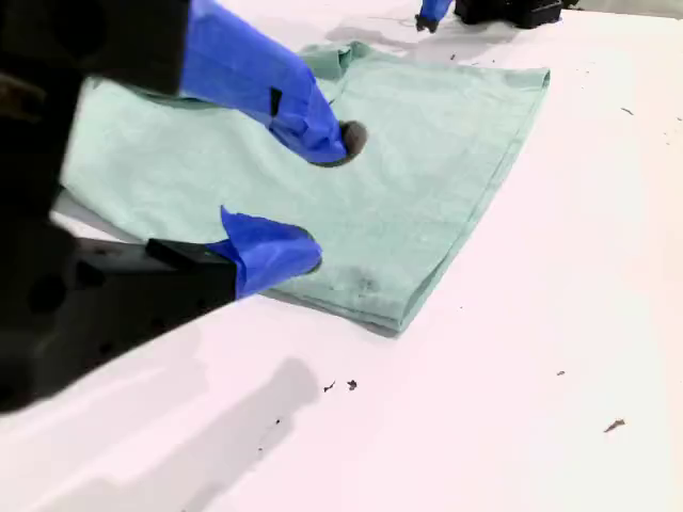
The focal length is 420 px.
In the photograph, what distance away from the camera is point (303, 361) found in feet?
0.697

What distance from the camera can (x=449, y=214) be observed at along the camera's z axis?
0.879 ft

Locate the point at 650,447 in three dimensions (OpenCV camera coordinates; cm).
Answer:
(12.8, 7.8, 17.4)

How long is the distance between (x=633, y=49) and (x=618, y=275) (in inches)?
11.64

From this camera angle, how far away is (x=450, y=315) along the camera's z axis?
223 mm

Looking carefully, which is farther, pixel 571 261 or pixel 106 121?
pixel 106 121

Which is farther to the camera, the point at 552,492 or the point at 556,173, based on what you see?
the point at 556,173

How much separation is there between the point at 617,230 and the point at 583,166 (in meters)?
0.063

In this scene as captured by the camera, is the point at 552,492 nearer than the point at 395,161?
Yes

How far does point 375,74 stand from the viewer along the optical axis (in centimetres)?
39.0

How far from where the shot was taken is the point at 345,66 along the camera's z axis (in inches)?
15.86

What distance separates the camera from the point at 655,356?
20.0 centimetres

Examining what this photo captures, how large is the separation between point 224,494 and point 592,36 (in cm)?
50.9

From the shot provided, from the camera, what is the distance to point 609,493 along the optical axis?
16.5 centimetres

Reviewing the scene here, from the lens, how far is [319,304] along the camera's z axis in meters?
0.234

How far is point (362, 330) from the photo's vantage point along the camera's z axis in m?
0.222

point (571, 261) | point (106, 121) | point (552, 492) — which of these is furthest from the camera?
point (106, 121)

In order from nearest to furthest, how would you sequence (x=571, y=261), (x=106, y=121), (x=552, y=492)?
(x=552, y=492), (x=571, y=261), (x=106, y=121)

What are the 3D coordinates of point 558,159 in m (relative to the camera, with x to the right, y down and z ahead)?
(0.154, -0.074, 0.300)

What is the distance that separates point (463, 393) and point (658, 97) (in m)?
0.318

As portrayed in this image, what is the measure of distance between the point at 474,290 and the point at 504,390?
0.190 ft

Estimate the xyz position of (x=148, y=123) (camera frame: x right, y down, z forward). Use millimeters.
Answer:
(-166, -117, 353)

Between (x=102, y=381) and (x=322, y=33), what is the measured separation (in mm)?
428
